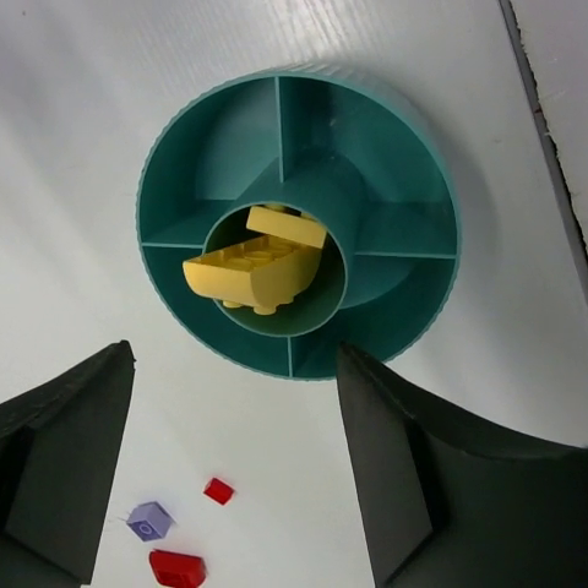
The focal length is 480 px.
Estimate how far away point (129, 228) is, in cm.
34.6
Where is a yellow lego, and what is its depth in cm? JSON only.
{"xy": [259, 272], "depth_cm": 17.9}
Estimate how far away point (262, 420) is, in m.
0.403
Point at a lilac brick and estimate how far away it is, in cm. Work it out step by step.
Pixel: (150, 521)
Edges: (136, 507), (165, 536)
Apparent size = sqrt((165 - 136)^2 + (536 - 507)^2) = 41 px
Physical size: about 4.2 cm
Distance from the camera = focal length * physical size / apparent size = 480 * 4.2 / 41 = 49.2 cm
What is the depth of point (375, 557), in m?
0.106
